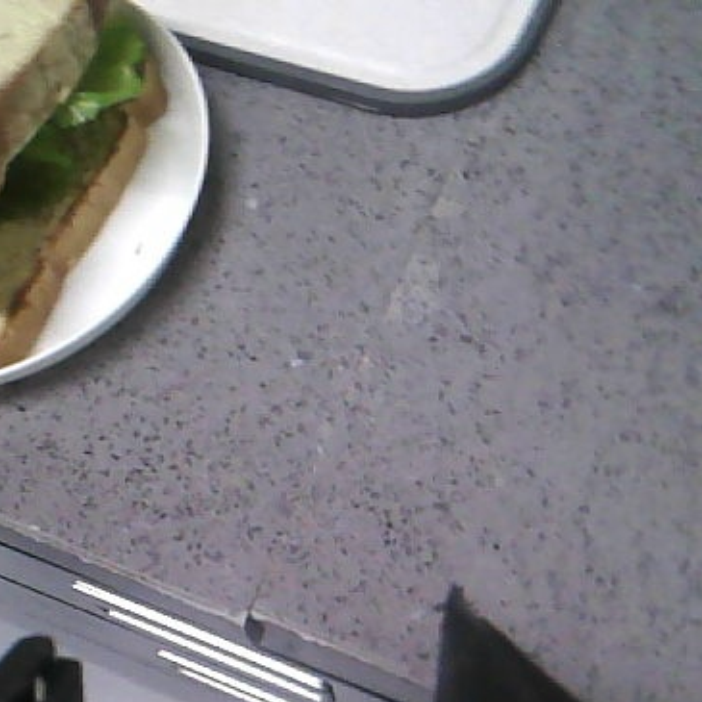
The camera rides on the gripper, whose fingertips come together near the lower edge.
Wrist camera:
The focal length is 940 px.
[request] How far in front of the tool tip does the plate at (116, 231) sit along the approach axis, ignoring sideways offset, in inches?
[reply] Roughly 9.8 inches.
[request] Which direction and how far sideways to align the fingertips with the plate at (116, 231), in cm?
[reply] Around 4.8 centimeters left.
